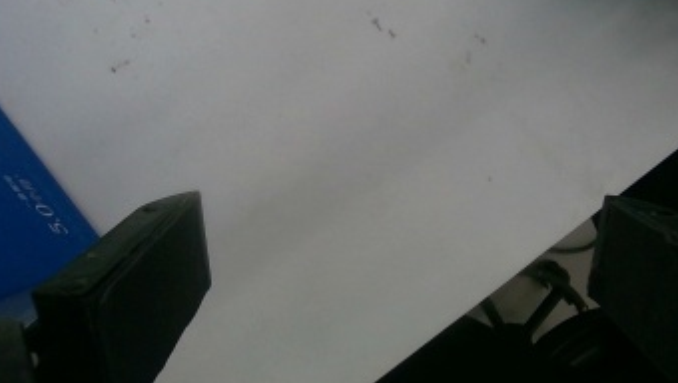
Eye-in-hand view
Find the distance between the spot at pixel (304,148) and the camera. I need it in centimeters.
Its depth is about 23.8 centimeters.

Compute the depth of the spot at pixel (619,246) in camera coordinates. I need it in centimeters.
Depth: 8.2 centimeters.

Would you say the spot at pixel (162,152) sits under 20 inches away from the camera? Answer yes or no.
Yes.

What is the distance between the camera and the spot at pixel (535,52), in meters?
About 0.245 meters from the camera.

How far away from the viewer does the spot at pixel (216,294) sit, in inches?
I'd estimate 9.4 inches.

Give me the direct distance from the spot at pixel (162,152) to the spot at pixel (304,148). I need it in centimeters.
About 7.5 centimeters, straight-line.

